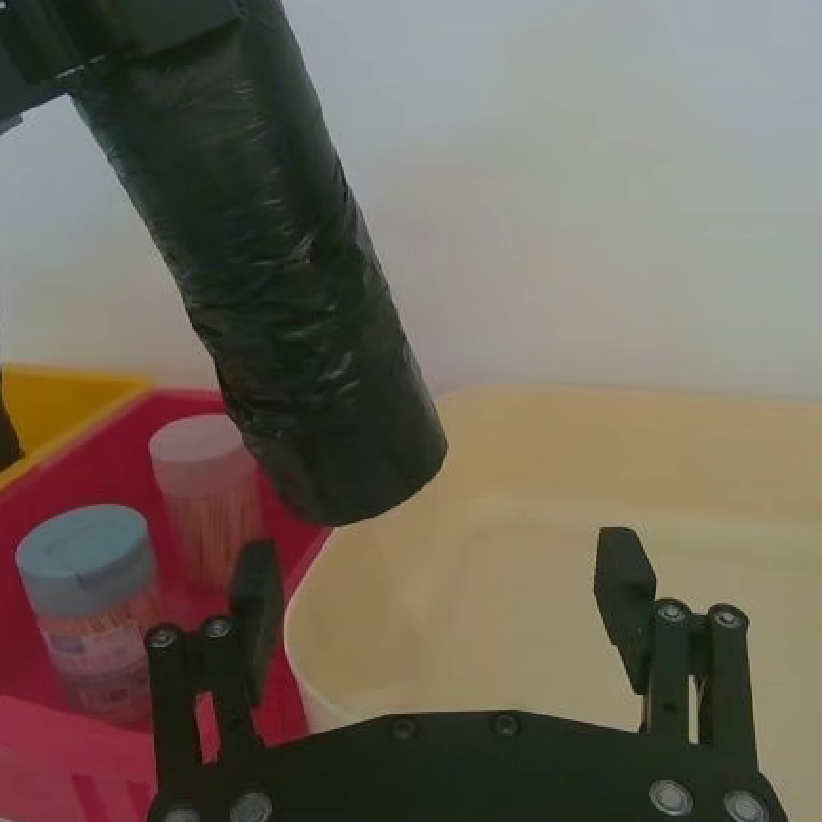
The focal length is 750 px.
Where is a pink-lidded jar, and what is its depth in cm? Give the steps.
Pixel: (204, 467)
Endpoints: (170, 515), (258, 490)
Apparent size = √((258 - 170)² + (515 - 490)²) = 91 px
True size ≈ 4.4 cm
Distance = focal length × true size / apparent size = 750 × 4.4 / 91 = 36.3 cm
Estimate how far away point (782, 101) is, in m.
0.331
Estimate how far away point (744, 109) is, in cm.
33.8
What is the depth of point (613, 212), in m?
0.379
